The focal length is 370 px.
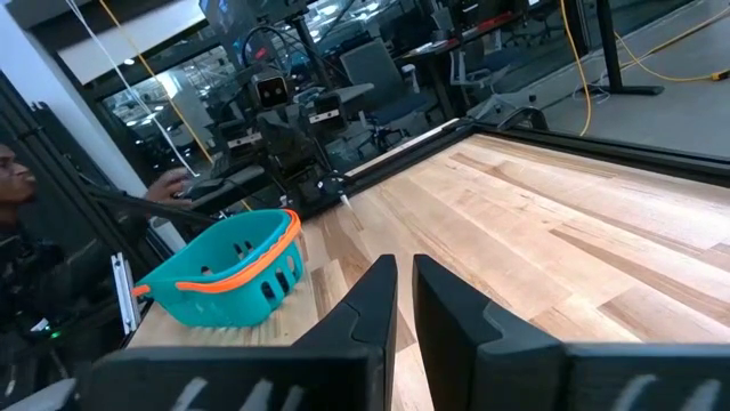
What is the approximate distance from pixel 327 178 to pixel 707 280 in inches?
24.77

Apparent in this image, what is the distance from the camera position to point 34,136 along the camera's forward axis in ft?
1.86

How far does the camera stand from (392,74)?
3.24 meters

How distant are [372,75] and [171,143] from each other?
182.0cm

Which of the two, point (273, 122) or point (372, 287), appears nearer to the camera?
point (372, 287)

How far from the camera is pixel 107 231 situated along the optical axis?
67.7 cm

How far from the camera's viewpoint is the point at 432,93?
3.17m

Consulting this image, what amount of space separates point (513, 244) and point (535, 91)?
12.703 ft

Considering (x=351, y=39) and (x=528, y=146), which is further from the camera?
(x=351, y=39)

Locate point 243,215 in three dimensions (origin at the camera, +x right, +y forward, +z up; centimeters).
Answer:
(-19.9, 59.1, -1.3)

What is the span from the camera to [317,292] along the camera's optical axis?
0.49 metres

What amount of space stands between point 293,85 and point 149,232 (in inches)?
17.66

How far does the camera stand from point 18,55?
2.19m

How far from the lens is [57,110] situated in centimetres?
231.8

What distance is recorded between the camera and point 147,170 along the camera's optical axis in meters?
3.07

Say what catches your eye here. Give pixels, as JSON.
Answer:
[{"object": "person", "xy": [14, 194]}]

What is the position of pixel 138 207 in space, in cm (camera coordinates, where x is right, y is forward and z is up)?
(-42.8, 68.4, 0.0)

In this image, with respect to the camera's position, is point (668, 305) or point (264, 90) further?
point (264, 90)
